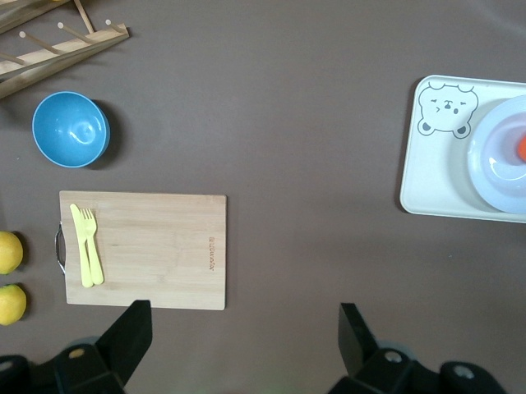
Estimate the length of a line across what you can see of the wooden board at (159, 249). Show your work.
Actual size ≈ 32.4 cm
Opposite edges: (66, 247), (225, 252)
Apparent size = √((225 - 66)² + (252 - 247)²) = 159 px
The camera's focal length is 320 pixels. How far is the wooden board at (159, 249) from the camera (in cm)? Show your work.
Distance = focal length × actual size / apparent size = 320 × 32.4 / 159 = 65.2 cm
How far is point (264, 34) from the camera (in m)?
0.592
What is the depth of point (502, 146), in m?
0.617
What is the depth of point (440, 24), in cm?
58.9
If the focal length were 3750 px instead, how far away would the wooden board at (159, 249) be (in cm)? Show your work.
Distance = focal length × actual size / apparent size = 3750 × 32.4 / 159 = 764.2 cm
